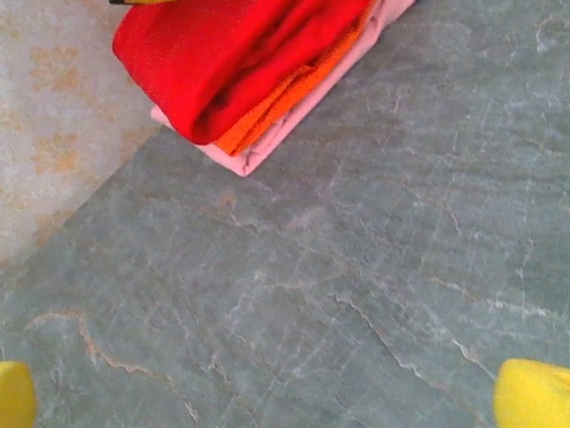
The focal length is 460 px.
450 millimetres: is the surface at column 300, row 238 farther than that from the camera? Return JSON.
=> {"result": false}
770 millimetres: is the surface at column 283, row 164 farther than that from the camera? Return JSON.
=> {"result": false}
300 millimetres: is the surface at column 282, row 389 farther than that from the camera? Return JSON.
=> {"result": false}
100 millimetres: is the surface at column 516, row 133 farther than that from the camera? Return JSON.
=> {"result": true}
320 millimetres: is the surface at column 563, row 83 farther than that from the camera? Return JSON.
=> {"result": false}
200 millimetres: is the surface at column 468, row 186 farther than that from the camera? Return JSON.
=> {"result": true}
